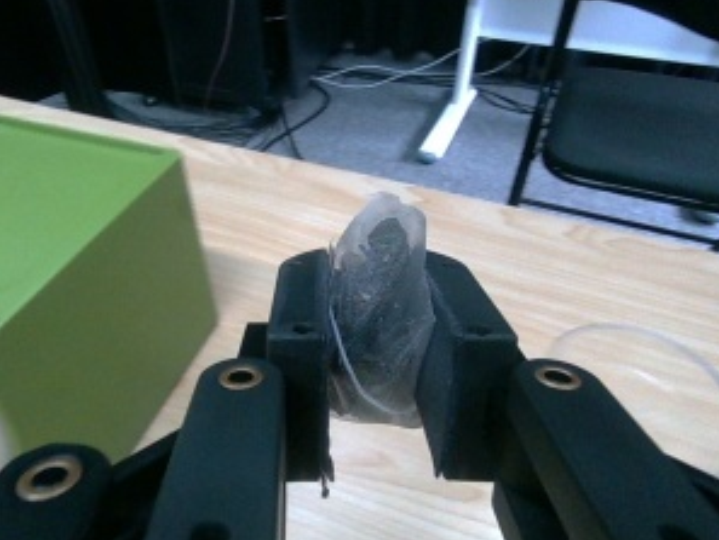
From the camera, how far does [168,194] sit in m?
0.25

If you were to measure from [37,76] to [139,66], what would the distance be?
0.28 metres

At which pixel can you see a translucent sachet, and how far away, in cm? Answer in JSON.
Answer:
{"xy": [381, 284], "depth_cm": 9.0}

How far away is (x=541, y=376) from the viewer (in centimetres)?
7.4

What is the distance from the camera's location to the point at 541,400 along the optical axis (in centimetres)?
6.8

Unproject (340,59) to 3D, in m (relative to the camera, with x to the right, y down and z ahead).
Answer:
(-0.083, -0.851, 2.127)

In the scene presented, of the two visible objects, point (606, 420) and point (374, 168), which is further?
point (374, 168)

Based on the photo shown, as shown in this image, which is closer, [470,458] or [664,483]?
[664,483]

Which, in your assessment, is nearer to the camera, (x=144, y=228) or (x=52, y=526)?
(x=52, y=526)

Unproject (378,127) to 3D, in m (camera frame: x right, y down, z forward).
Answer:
(0.059, -0.471, 1.748)

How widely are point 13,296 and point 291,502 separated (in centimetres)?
16.1

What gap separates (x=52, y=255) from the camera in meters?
0.20

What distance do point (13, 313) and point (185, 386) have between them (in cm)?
14.2

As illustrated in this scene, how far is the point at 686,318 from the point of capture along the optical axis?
36.0 cm

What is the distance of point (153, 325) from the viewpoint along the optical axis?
0.27m

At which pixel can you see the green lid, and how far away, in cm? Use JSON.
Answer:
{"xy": [10, 226], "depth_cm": 21.6}

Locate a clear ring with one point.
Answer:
[640, 371]

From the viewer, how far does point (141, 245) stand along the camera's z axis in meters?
0.24

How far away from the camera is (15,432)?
18.8 centimetres

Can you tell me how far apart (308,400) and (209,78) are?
1659mm
